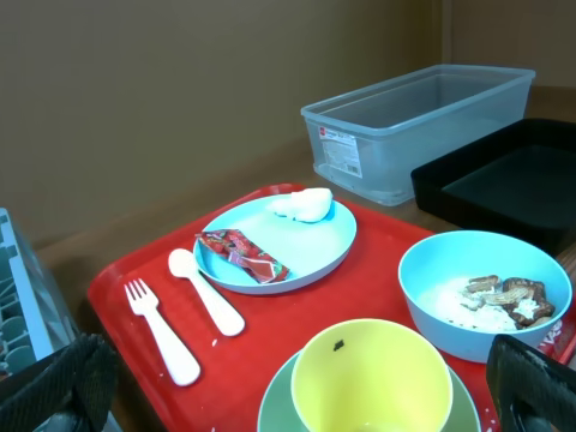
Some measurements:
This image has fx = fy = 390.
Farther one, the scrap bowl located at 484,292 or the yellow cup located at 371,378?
the scrap bowl
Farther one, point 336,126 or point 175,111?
point 175,111
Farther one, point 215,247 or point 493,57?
point 493,57
